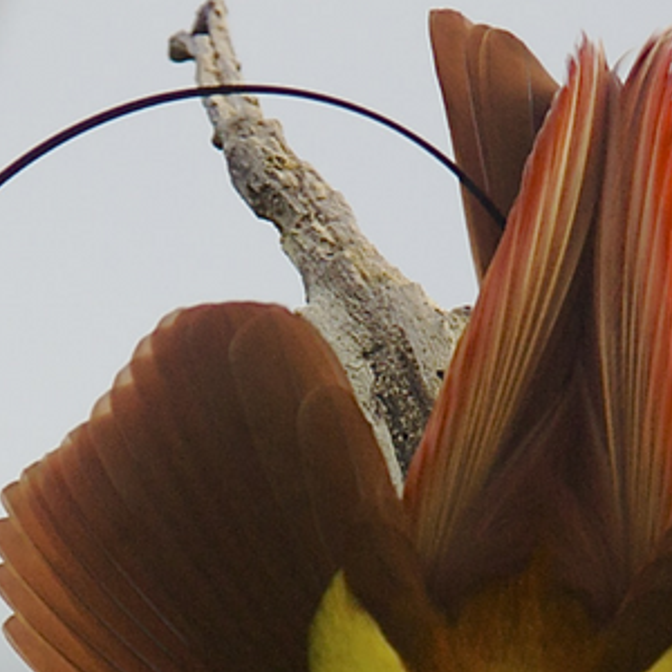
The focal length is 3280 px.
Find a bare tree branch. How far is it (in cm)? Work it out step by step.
Position in the image: (325, 252)
Opposite edges: (196, 19), (424, 422)
Size in the image = √((424 − 196)² + (422 − 19)²) = 463 px
Actual size ≈ 13.0 cm
Depth = focal length × actual size ÷ size in the image = 3280 × 13.0 ÷ 463 = 92.1 cm
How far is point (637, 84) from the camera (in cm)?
77.2
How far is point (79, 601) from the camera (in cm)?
77.6
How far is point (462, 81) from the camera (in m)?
0.817
